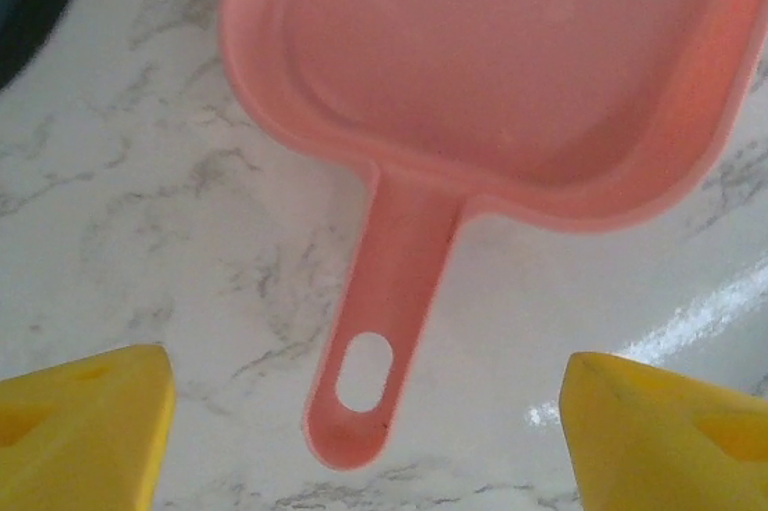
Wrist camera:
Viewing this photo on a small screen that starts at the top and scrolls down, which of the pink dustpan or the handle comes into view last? the handle
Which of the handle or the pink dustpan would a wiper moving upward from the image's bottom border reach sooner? the handle
